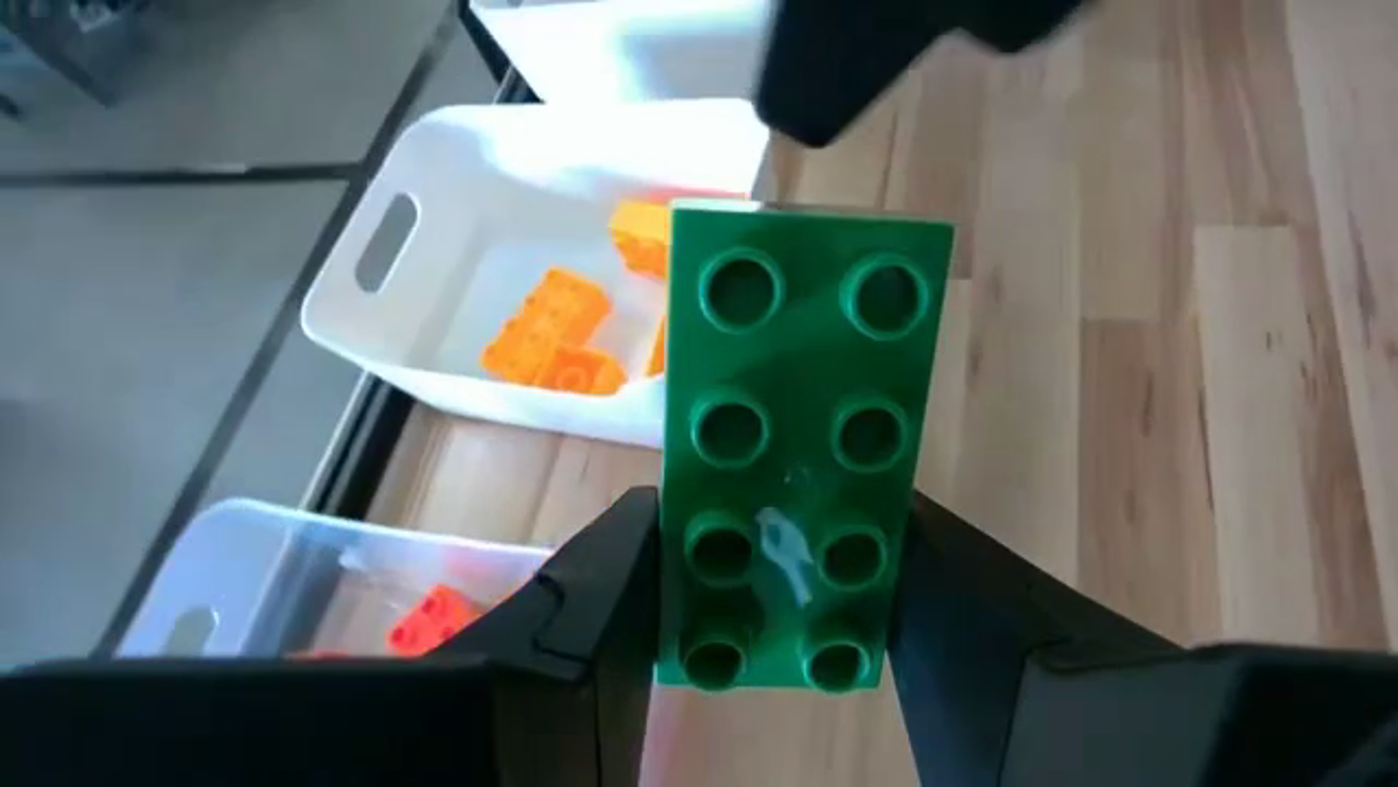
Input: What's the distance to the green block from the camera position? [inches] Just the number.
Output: 3.1
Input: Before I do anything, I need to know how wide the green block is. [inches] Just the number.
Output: 1.2
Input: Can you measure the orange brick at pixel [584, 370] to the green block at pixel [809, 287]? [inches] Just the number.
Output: 10.0
